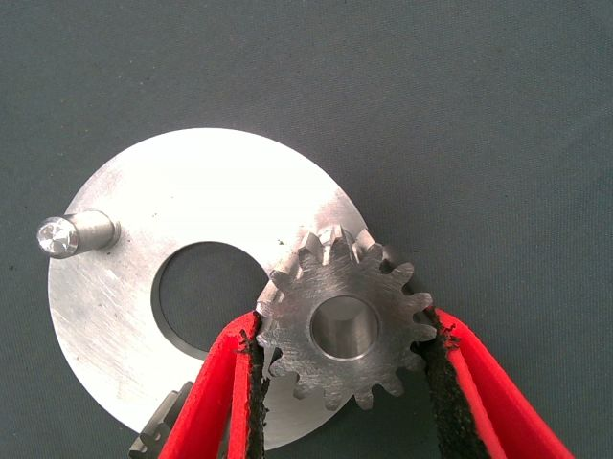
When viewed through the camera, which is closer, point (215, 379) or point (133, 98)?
point (215, 379)

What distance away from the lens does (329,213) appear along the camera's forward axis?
140 millimetres

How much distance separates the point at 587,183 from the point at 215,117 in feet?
0.49

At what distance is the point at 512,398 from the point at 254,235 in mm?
101

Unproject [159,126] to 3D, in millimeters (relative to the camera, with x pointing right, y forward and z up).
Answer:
(-59, 144, 43)

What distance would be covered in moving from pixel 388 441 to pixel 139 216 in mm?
143

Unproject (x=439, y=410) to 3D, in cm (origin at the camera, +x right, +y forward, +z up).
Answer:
(2.7, 7.7, -3.7)

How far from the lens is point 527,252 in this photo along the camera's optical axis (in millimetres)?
148

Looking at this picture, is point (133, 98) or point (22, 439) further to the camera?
point (22, 439)

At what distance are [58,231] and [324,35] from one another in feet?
0.38

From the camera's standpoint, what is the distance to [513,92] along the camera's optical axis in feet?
0.46

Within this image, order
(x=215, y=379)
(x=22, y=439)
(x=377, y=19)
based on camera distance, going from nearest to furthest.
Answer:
(x=215, y=379) < (x=377, y=19) < (x=22, y=439)

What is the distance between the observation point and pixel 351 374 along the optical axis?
8.3 cm

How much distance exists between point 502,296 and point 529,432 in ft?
0.33

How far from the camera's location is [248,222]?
14.2cm

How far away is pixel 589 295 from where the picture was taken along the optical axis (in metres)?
0.15

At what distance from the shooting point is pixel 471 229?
147mm

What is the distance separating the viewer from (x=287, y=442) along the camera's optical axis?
0.16 meters

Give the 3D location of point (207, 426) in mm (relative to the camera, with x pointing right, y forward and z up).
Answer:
(-19, 68, -35)

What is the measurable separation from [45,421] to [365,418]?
0.470ft

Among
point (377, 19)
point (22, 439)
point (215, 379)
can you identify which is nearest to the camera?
point (215, 379)

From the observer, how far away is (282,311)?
81 mm

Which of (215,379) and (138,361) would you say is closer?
(215,379)
